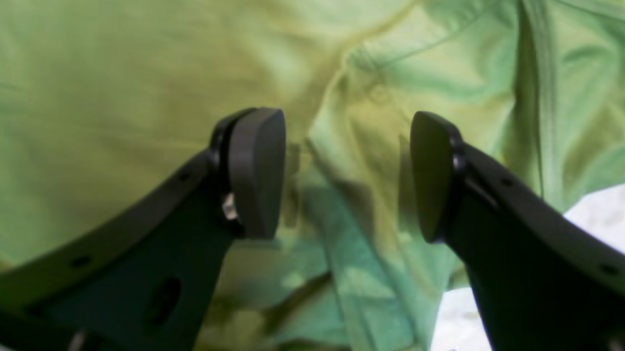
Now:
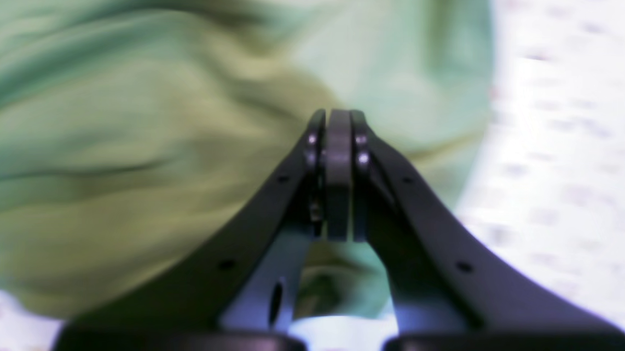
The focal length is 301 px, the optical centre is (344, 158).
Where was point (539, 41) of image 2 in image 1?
out of view
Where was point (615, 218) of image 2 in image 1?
out of view
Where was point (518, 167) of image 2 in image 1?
out of view
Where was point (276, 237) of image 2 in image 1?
on the gripper
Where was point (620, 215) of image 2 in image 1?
out of view
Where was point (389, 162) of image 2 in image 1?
on the gripper
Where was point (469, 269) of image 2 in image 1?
on the gripper
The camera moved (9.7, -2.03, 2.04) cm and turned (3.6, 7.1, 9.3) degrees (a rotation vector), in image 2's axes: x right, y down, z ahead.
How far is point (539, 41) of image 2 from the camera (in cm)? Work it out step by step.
In image 1: out of view, so can't triangulate
Depth ≈ 18.2 cm
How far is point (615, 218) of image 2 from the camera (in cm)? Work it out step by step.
In image 1: out of view, so can't triangulate
Depth ≈ 18.9 cm
